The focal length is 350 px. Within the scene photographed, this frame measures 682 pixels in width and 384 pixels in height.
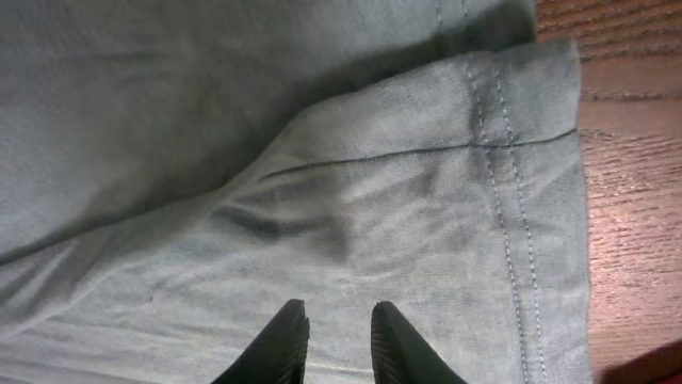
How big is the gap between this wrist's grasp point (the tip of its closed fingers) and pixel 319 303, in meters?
0.036

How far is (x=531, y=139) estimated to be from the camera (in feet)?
0.301

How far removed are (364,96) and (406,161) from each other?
22mm

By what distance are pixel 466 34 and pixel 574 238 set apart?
7.0cm

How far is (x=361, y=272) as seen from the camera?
4.68 inches

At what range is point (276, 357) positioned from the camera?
0.062 meters

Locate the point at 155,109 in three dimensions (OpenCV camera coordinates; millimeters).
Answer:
(-55, -25, 104)

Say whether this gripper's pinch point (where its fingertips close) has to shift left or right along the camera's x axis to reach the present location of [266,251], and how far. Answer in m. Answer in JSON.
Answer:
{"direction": "left", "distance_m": 0.024}

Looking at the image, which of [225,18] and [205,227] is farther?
[205,227]

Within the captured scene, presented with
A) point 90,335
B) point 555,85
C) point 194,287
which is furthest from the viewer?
point 90,335

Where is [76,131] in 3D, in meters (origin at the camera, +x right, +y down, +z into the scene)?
(-0.084, -0.019, 0.110)

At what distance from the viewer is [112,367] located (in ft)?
0.548

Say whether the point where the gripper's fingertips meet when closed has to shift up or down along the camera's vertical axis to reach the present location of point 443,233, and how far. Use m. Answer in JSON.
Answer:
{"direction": "up", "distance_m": 0.022}

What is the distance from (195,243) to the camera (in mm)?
122

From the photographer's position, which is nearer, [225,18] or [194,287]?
[225,18]

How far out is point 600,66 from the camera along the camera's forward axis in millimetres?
85

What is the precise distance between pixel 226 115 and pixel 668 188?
12.7 cm

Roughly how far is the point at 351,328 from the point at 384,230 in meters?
0.047

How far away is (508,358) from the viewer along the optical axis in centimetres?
12.9

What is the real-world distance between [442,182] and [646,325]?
8.9 centimetres

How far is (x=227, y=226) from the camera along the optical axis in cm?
11.8

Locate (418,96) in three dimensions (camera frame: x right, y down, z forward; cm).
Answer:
(2.1, -2.4, 9.0)

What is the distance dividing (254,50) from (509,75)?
6.6cm

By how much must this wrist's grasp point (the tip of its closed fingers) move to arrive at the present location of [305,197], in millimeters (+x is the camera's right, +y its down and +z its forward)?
(-10, -33, 15)

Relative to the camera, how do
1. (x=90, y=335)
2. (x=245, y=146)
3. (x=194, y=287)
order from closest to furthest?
(x=245, y=146) → (x=194, y=287) → (x=90, y=335)

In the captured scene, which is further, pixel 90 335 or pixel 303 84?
pixel 90 335

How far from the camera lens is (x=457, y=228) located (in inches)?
4.23
